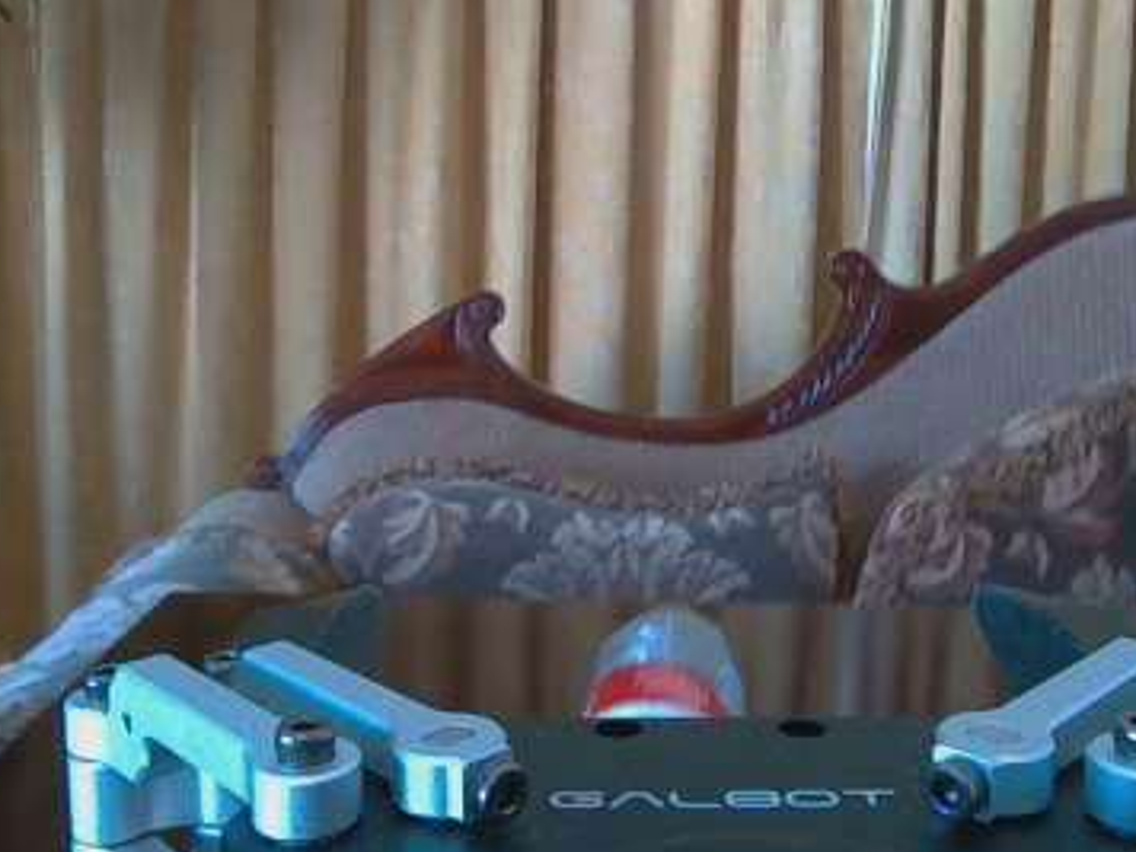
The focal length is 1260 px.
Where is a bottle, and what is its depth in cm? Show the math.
Pixel: (665, 668)
Edge pixels: (595, 662), (732, 662)
Apparent size = 732 − 595 = 137 px
Actual size ≈ 5.5 cm
Depth = focal length × actual size / apparent size = 1260 × 5.5 / 137 = 50.6 cm
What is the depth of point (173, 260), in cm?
240.4
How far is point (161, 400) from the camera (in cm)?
243.6
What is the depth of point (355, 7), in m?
2.37
